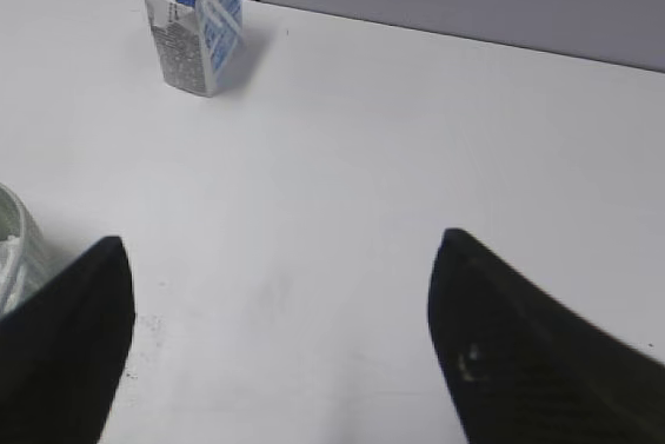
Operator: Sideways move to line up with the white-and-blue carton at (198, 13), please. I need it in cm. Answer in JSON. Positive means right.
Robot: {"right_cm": -4.8}
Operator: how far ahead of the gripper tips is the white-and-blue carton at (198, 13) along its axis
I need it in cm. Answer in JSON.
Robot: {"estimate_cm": 25.9}
